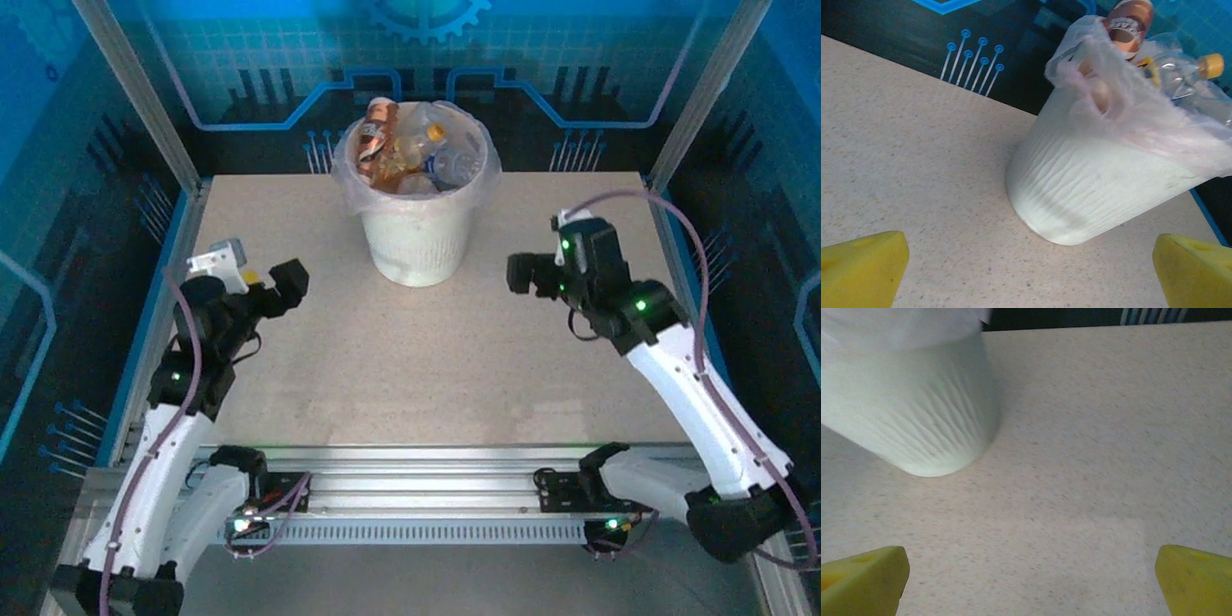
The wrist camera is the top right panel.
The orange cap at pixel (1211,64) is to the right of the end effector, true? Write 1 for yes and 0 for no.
1
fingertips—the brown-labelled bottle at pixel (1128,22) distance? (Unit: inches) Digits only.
12.5
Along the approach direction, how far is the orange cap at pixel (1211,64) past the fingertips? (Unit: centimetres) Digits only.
26.5
